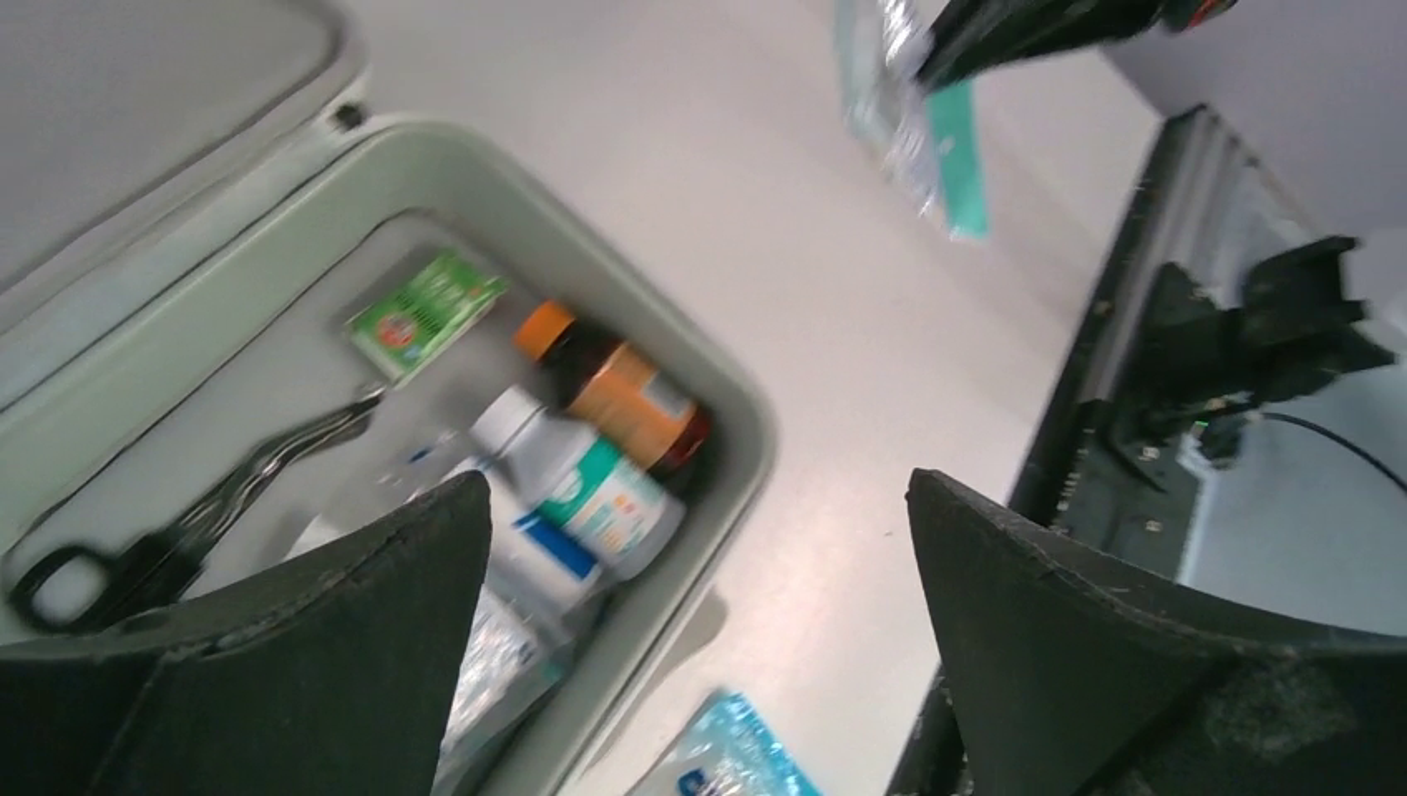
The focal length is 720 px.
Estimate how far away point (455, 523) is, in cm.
12.7
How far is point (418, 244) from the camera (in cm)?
35.2
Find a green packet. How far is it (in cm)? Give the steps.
Pixel: (423, 312)
Edges: (368, 359), (473, 267)
Size in pixels = sqrt((473 - 368)**2 + (359 - 267)**2) = 140 px
Actual size ~ 6.4 cm
Distance = focal length * actual size / size in pixels = 720 * 6.4 / 140 = 32.9 cm
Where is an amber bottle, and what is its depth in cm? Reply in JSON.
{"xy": [626, 400], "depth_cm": 33.3}
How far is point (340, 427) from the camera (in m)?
0.319
